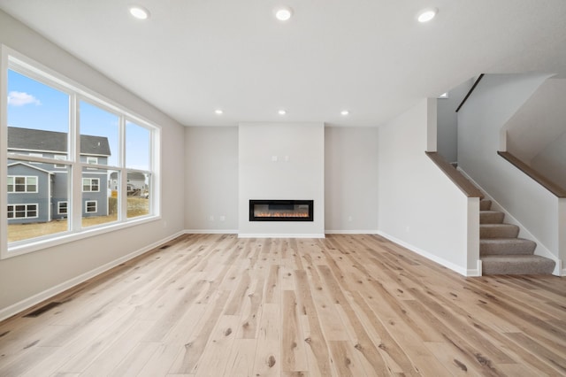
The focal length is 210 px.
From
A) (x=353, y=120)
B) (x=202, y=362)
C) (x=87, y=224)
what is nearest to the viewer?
(x=202, y=362)

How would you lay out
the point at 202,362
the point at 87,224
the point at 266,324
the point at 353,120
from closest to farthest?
the point at 202,362
the point at 266,324
the point at 87,224
the point at 353,120

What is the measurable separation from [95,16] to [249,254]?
3412mm

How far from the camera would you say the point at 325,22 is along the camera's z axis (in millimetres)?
1876

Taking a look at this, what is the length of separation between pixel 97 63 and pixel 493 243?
19.3ft

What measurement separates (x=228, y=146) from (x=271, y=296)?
4040 millimetres

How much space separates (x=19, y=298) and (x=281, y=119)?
4510 mm

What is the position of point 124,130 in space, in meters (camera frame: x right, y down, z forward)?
(-2.61, -0.95, 3.42)

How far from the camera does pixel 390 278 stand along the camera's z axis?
268cm

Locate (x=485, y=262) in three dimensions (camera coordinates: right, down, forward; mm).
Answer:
(2733, 994, 2805)

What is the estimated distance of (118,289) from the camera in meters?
2.34

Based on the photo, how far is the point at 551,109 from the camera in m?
3.22

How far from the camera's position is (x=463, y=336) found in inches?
63.9

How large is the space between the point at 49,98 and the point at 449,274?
17.5ft

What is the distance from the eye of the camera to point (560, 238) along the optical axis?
9.23ft

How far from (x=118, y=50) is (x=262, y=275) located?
3129mm

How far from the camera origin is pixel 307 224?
493cm

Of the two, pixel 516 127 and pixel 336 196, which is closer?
pixel 516 127

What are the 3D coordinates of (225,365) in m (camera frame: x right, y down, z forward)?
(-0.37, 1.14, 1.34)

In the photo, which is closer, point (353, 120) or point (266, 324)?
point (266, 324)

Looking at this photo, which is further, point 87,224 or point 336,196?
point 336,196

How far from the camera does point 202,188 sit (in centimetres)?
533

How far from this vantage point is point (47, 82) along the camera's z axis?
7.55 feet
